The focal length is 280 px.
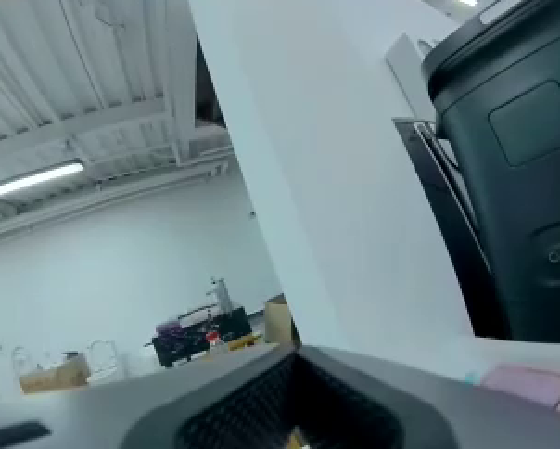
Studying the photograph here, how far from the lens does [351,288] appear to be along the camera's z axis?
36.6 centimetres

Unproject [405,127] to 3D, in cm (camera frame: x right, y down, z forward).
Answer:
(43.3, -34.1, 88.4)

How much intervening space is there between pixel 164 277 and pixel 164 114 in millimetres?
2143

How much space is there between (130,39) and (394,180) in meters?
2.249

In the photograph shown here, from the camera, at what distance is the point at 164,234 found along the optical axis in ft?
12.363

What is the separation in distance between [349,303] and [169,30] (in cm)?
198.7

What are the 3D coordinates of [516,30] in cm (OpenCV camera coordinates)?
(42.0, -35.1, 33.7)

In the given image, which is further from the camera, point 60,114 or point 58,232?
point 58,232

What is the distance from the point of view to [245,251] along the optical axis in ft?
12.892

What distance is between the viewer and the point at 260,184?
0.476 metres

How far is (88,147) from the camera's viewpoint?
9.091 feet

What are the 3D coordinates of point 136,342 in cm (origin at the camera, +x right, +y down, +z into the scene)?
(-189.6, 154.1, 339.0)

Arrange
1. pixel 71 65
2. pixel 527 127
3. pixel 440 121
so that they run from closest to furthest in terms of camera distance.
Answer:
pixel 527 127 → pixel 440 121 → pixel 71 65

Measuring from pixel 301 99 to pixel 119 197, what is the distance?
392.6 centimetres

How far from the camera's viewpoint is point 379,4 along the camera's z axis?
6.138 ft

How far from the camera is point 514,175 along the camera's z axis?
0.427 meters

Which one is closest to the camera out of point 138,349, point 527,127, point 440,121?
point 527,127

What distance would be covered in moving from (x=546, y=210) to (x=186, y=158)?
140.53 inches

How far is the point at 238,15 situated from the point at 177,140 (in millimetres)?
2821

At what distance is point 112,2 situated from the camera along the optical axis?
54.25 inches

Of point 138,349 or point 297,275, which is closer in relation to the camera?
point 297,275

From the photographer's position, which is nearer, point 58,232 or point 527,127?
point 527,127

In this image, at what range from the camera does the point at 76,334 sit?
10.591 feet
